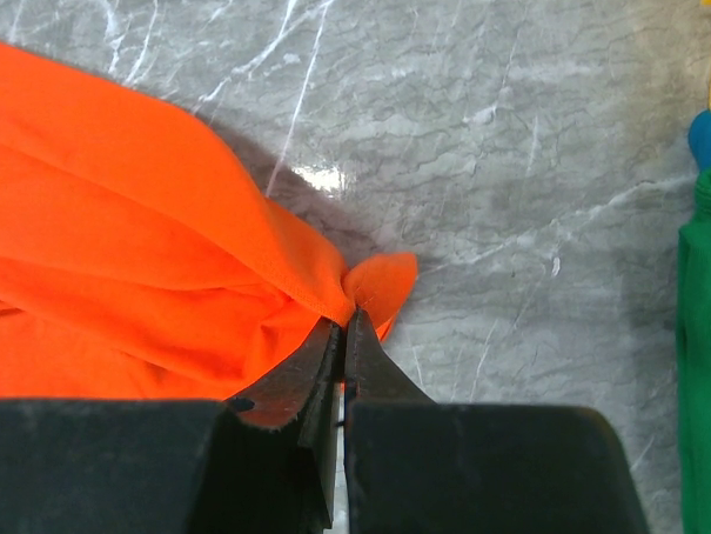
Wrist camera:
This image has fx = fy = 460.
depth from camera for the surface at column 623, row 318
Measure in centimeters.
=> About 22.7 centimeters
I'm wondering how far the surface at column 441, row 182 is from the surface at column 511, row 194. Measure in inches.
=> About 1.4 inches
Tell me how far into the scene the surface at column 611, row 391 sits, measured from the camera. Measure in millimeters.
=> About 231 millimeters
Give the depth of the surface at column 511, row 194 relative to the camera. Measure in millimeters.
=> About 231 millimeters
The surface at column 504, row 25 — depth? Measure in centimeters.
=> About 22.5 centimeters
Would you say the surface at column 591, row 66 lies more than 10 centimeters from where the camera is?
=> Yes
